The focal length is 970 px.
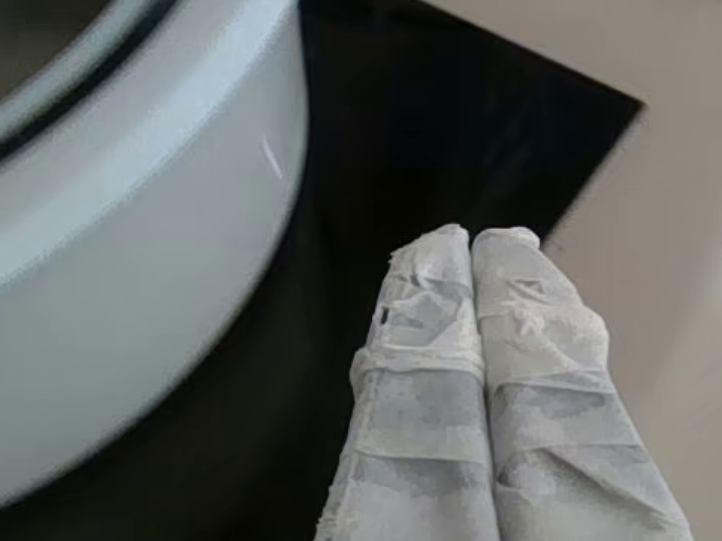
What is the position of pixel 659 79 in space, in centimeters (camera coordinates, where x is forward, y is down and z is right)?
(39.1, -7.6, 12.0)

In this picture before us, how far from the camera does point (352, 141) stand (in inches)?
14.78

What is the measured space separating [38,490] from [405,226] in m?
0.153

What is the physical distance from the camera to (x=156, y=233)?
0.248 m

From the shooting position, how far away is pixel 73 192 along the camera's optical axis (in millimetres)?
206

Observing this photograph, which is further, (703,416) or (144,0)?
(703,416)

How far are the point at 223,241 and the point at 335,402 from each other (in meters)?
0.069

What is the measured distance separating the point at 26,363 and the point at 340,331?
0.115 m

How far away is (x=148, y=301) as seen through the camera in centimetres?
26.5

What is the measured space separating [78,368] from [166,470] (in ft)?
0.192

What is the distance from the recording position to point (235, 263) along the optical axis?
298 mm

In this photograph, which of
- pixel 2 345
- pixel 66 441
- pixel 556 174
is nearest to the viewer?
pixel 2 345

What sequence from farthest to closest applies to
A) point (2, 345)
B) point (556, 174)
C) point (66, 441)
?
point (556, 174) → point (66, 441) → point (2, 345)

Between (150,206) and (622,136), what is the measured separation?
206mm

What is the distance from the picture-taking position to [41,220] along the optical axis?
7.95 inches

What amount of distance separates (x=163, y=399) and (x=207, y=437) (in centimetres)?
2.1

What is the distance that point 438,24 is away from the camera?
0.410 meters

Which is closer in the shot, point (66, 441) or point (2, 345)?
point (2, 345)

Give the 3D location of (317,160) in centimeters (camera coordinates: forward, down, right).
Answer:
(36.9, -4.1, -1.6)

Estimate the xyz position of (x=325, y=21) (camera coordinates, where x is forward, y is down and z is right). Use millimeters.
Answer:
(412, -103, -15)

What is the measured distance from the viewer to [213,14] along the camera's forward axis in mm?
237

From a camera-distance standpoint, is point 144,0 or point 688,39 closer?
point 144,0

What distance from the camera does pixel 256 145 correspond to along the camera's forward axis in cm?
27.7
